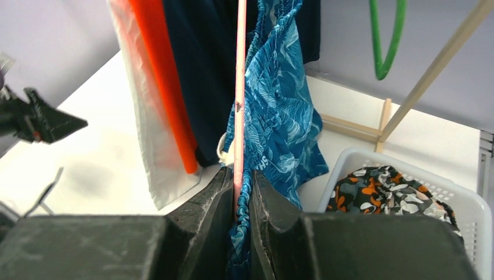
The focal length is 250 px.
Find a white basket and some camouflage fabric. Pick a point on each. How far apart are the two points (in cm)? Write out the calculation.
White basket: at (467, 203), depth: about 45.1 cm
Camouflage fabric: at (374, 192), depth: about 46.3 cm
Gap in the image plane: about 16.4 cm
Depth gap = 46.3 - 45.1 = 1.2 cm
Total distance = sqrt(gap in the image plane^2 + depth gap^2) = sqrt(16.4^2 + 1.2^2) = 16.4 cm
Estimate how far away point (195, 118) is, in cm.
41.5
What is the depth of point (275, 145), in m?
0.20
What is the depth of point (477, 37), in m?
0.50
